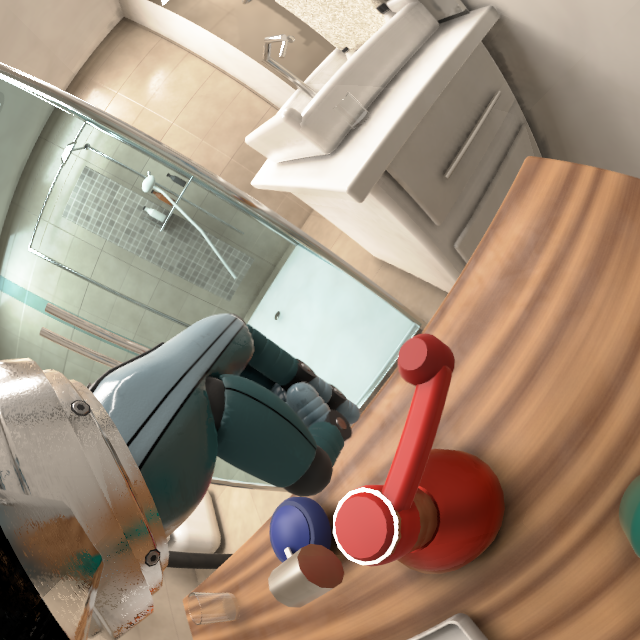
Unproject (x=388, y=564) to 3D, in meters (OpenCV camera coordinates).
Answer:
(0.075, 0.266, 0.244)

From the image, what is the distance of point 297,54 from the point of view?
1163 mm

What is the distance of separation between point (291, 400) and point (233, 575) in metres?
0.552

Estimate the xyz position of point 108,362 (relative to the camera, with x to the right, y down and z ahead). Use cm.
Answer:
(-59.9, 12.0, 69.7)

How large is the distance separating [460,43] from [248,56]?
5.553ft

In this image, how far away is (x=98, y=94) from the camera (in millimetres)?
1431

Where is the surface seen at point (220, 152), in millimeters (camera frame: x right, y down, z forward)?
(-821, -1382, 2117)

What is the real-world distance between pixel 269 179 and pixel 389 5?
0.798 meters

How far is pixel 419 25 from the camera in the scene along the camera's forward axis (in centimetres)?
55.0

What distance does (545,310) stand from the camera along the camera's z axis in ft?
0.787

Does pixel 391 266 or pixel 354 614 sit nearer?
pixel 354 614

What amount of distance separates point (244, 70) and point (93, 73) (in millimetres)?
1295

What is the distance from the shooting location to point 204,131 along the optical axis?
1980mm

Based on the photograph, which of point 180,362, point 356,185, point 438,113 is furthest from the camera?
point 438,113

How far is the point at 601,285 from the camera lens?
19.7 cm

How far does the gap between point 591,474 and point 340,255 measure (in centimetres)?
195.9

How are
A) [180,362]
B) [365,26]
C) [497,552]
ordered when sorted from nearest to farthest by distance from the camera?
[180,362]
[497,552]
[365,26]

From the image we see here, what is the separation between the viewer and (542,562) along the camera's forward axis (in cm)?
14.2

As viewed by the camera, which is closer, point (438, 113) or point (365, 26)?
point (438, 113)

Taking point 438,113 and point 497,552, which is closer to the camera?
point 497,552

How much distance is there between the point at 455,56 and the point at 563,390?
764 mm

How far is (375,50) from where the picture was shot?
1.840ft

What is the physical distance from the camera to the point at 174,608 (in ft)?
4.424
